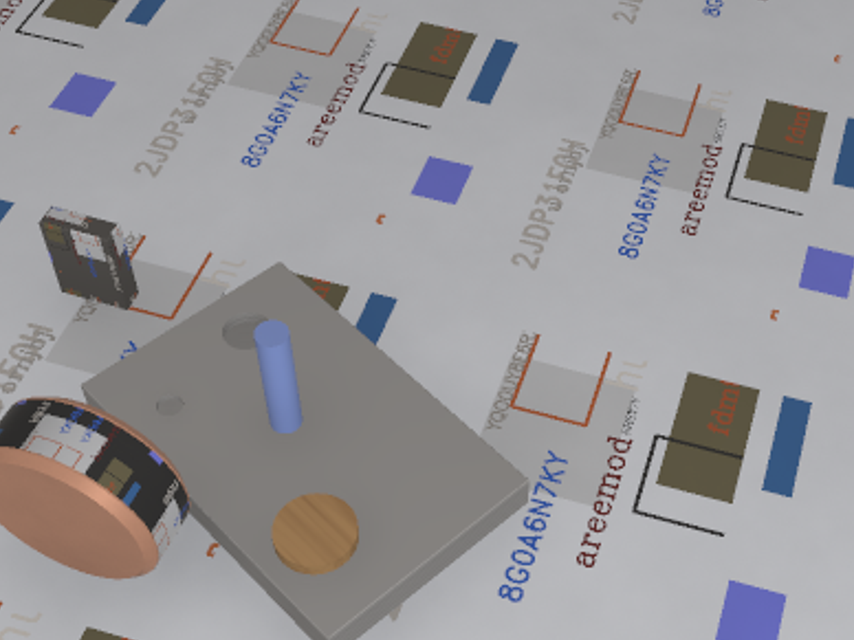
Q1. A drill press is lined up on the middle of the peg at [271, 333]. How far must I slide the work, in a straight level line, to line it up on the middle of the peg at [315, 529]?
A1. 6.5 centimeters

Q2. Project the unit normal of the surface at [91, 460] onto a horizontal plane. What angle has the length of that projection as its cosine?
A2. 66°

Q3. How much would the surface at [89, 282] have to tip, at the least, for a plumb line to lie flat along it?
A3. 0°

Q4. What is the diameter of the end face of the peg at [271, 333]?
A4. 1.5 centimeters

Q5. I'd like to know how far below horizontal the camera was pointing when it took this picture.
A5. 50°

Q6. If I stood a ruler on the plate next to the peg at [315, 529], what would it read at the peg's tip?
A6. 0.7 centimeters

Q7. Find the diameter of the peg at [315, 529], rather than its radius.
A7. 3.6 centimeters

